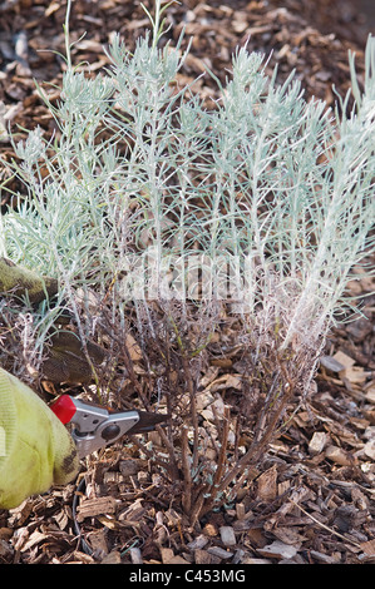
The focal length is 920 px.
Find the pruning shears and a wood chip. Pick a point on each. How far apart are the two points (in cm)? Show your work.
Pruning shears: pixel (100, 422), depth: about 92.4 cm
Wood chip: pixel (279, 550), depth: about 98.3 cm
Gap across the image: about 23.5 cm
Depth gap = 98.3 - 92.4 = 5.9 cm
Straight-line distance = sqrt(gap across the image^2 + depth gap^2) = sqrt(23.5^2 + 5.9^2) = 24.2 cm
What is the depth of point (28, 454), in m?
0.876
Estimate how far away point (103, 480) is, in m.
1.055
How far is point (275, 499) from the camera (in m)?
1.047
